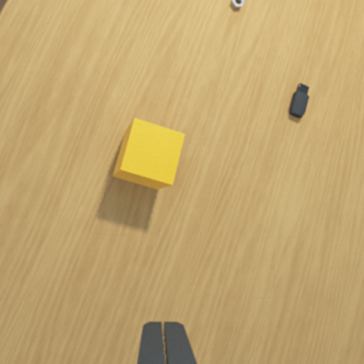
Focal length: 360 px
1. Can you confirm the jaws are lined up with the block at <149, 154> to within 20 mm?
no
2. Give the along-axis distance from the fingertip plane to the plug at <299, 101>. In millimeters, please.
311 mm
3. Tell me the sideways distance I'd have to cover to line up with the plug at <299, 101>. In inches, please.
right by 7.0 in
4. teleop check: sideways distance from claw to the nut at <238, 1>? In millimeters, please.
right by 115 mm
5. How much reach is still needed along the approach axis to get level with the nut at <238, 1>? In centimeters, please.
38.0 cm
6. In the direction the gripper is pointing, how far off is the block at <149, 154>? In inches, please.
8.3 in
